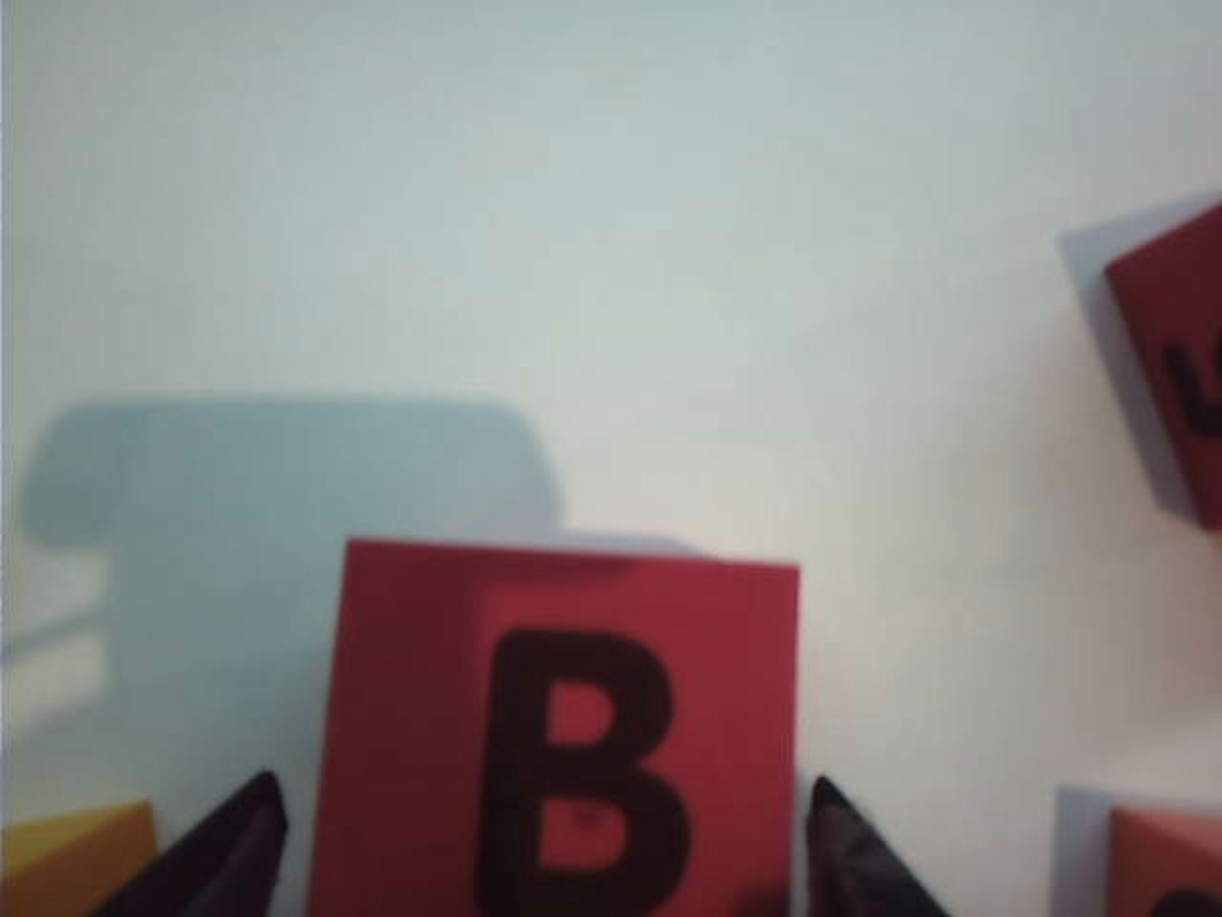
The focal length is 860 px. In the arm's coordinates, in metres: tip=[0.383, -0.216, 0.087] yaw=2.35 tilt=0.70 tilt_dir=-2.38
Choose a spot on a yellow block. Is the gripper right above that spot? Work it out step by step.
Yellow block: pixel (69, 860)
Where the gripper would land: (542, 808)
Offset right in the image ≈ -0.064 m
Offset up in the image ≈ -0.012 m
Image right, in the arm's axes = (cos(yaw), sin(yaw)) = (cos(2.35), sin(2.35)) = (-0.703, 0.711)
Image up, in the arm's axes = (-sin(yaw), cos(yaw)) = (-0.711, -0.703)
Move = offset right × image right + offset up × image up = -0.064 × (-0.703, 0.711) + (-0.012) × (-0.711, -0.703) = (0.054, -0.037) m
New position = tip + move = (0.383, -0.216) + (0.054, -0.037) = (0.437, -0.253) m
Length of the move = √(0.054² + (-0.037)²) = 0.065 m
Lined up (within 0.02 m)? 0.065 ≥ 0.02, so no
